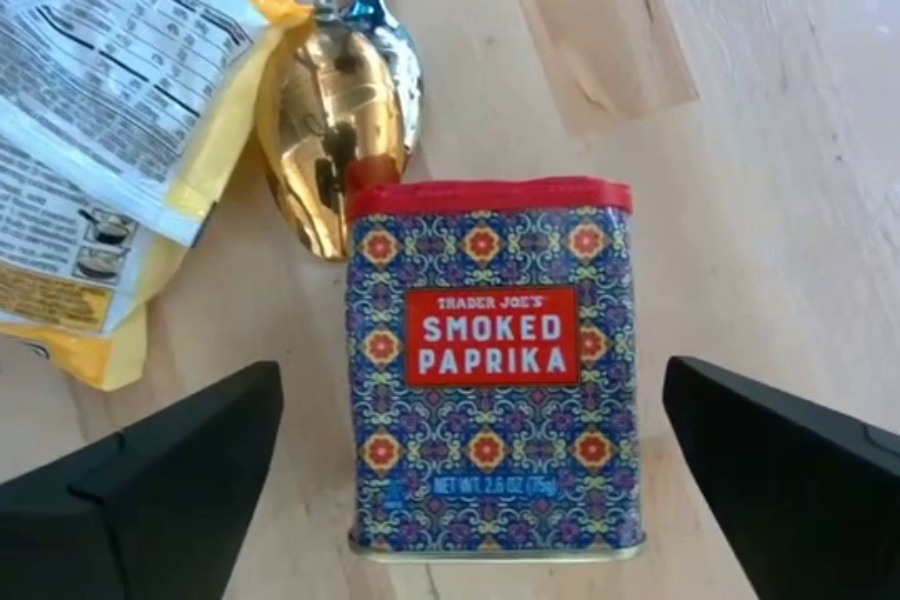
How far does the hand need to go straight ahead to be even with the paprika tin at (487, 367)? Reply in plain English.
The axial distance from the jaws to the paprika tin at (487, 367) is 0.6 centimetres.

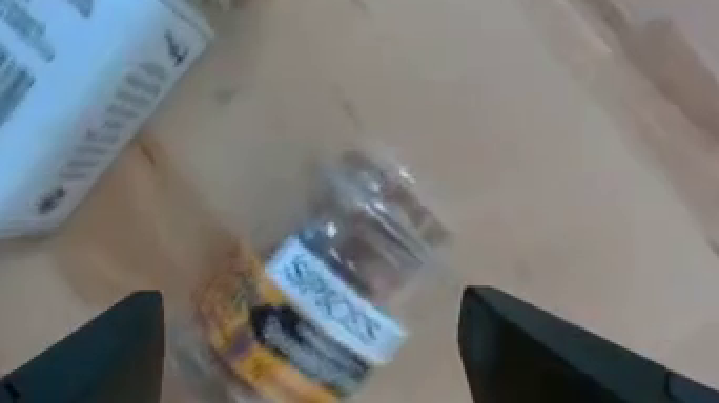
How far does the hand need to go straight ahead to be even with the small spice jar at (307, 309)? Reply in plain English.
The axial distance from the jaws to the small spice jar at (307, 309) is 1.9 centimetres.

